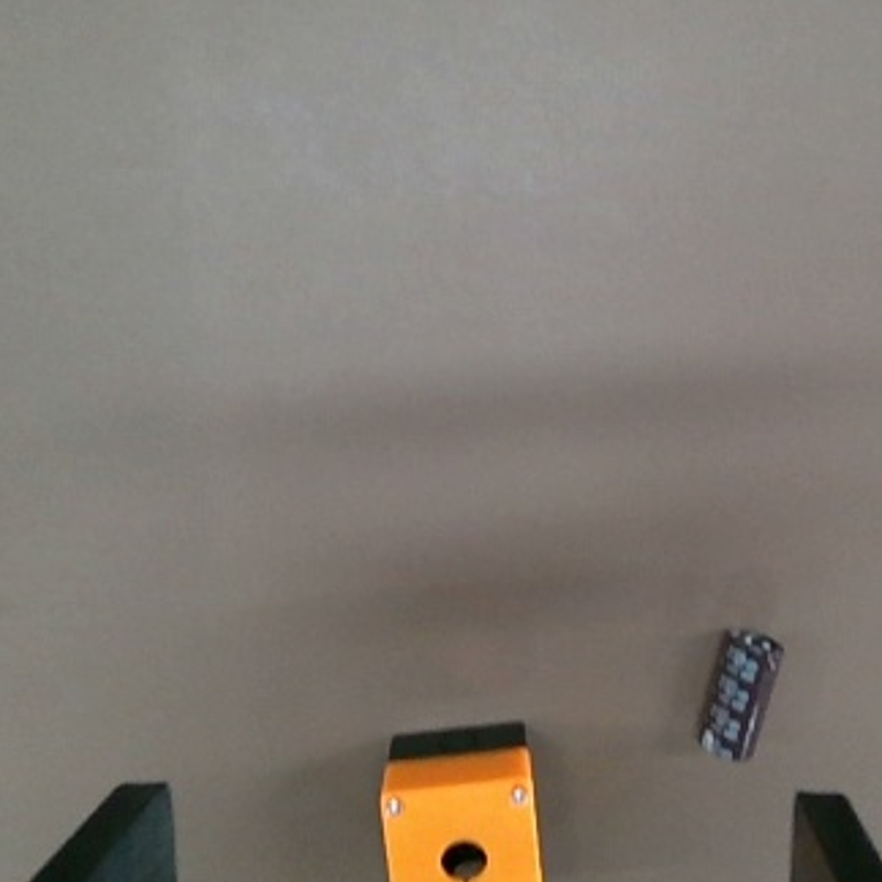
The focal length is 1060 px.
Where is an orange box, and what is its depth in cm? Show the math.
Pixel: (461, 790)
Opposite edges: (384, 841), (535, 824)
Size in the image = √((535 - 384)² + (841 - 824)²) = 152 px
Actual size ≈ 7.2 cm
Depth = focal length · actual size / size in the image = 1060 · 7.2 / 152 = 50.2 cm
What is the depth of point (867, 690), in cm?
57.2
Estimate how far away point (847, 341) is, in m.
0.535
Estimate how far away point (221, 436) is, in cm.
51.6
